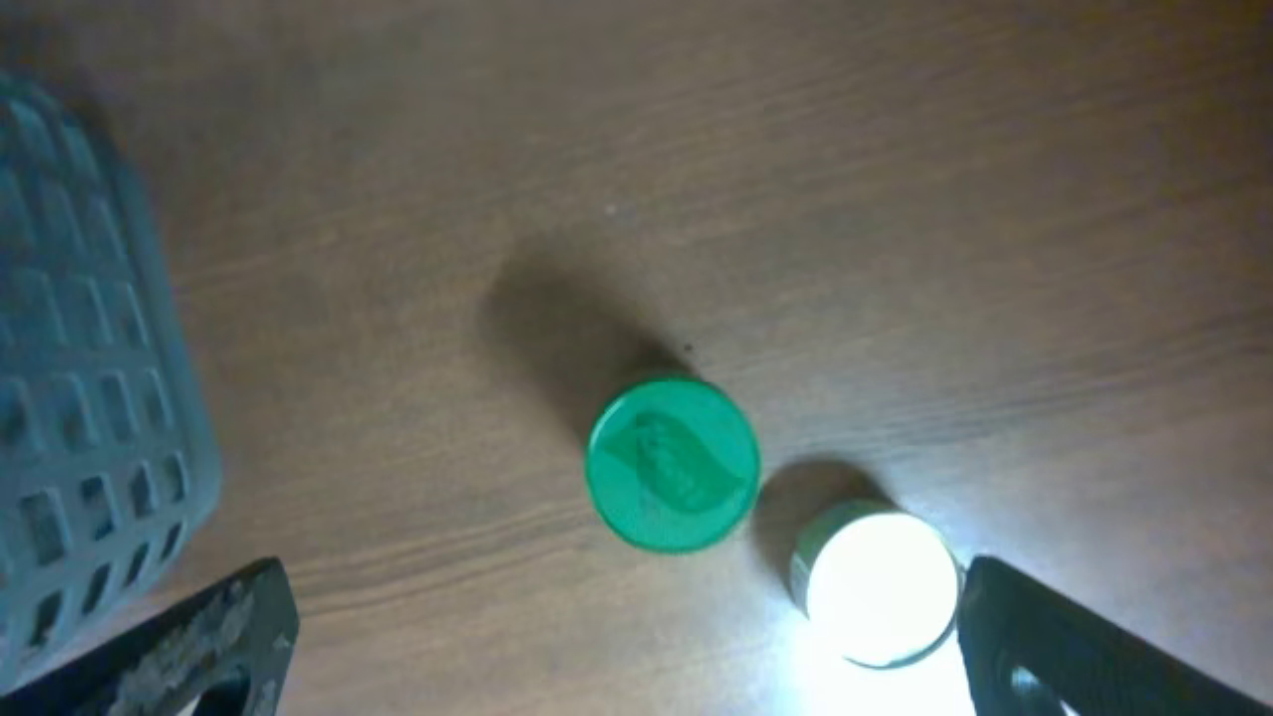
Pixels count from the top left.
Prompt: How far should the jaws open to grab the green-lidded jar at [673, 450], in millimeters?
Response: 64

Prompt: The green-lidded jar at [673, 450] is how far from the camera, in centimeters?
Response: 23.8

